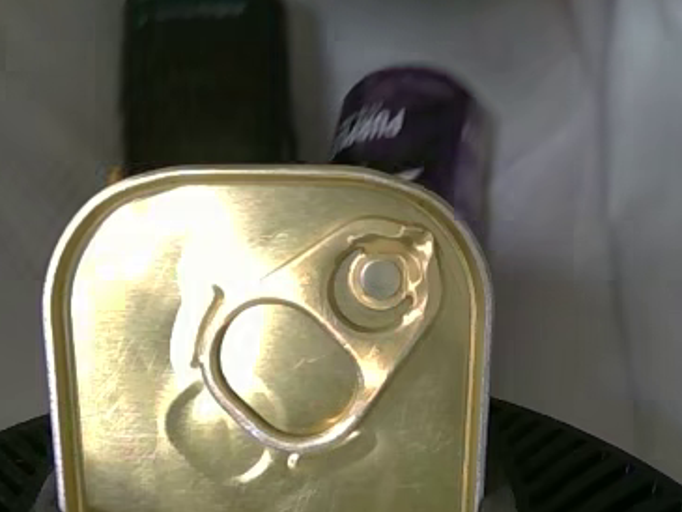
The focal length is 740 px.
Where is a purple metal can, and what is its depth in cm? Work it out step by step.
Location: (412, 122)
Edges: (346, 96), (483, 164)
Apparent size = sqrt((483 - 346)**2 + (164 - 96)**2) = 153 px
True size ~ 5.5 cm
Distance from the camera = focal length * true size / apparent size = 740 * 5.5 / 153 = 26.6 cm
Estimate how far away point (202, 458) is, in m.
0.092
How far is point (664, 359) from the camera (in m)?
0.269
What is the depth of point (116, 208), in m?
0.088
